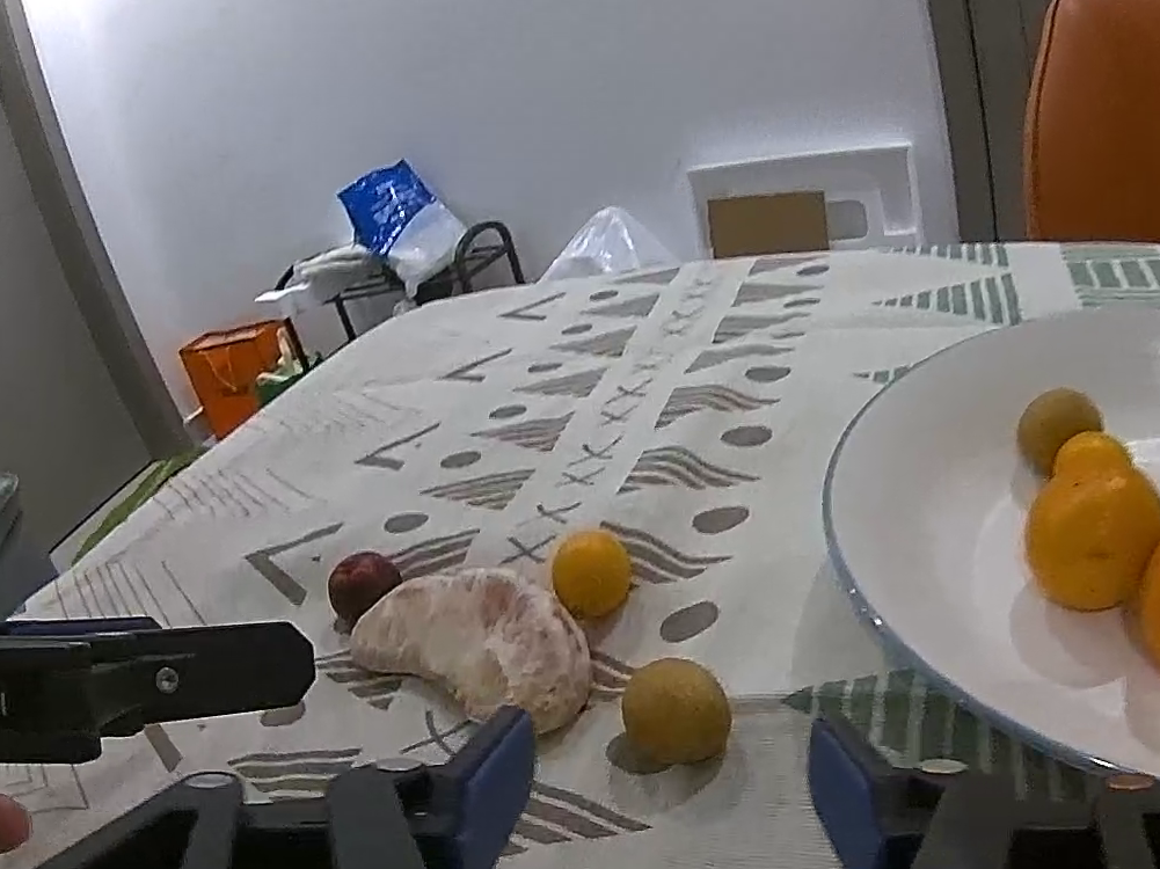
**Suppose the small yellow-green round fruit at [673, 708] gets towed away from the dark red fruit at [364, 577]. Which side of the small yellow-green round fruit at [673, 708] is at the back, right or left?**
left

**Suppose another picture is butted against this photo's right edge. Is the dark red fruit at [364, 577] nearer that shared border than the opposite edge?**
no

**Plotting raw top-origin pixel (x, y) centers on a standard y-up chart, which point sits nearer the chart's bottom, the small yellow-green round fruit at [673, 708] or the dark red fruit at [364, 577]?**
the dark red fruit

